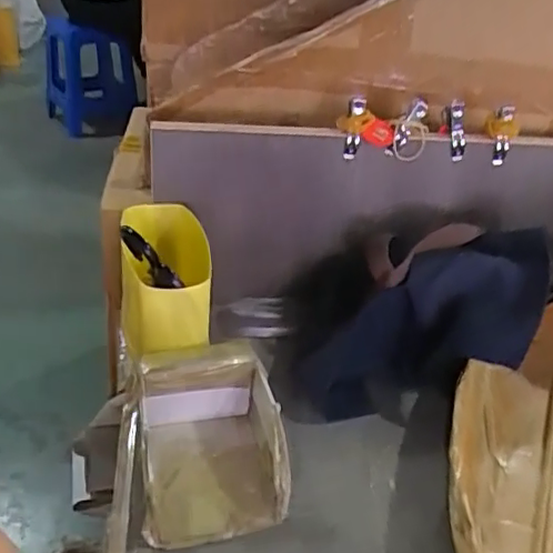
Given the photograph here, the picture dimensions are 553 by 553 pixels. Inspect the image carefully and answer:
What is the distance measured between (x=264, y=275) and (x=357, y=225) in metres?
0.194

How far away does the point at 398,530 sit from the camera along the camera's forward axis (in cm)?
47.0

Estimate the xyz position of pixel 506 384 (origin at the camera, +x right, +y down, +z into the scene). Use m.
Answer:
(0.217, 0.102, 0.596)

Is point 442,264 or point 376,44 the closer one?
point 442,264

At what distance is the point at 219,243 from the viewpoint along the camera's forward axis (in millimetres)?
800

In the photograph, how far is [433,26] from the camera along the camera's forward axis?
0.691 metres

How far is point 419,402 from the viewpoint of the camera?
568 mm

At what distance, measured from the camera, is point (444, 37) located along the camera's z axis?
28.10 inches

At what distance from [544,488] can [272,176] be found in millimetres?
388

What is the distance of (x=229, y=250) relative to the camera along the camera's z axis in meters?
0.809

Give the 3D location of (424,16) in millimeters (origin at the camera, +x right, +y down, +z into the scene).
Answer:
(160, -280, 674)

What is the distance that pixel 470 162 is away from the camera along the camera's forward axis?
65.4 centimetres

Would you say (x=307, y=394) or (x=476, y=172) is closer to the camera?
(x=307, y=394)

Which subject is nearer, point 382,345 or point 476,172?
point 382,345

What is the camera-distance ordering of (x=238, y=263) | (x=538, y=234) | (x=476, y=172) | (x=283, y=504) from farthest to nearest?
1. (x=238, y=263)
2. (x=476, y=172)
3. (x=538, y=234)
4. (x=283, y=504)

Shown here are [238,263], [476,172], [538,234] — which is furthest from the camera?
[238,263]

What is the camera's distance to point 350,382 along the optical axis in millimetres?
575

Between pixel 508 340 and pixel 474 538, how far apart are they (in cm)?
17.4

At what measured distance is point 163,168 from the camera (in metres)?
0.671

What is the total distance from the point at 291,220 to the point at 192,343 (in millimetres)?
269

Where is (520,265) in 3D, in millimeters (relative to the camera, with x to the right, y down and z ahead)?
(214, -9, 554)

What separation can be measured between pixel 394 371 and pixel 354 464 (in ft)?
0.324

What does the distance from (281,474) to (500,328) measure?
224 mm
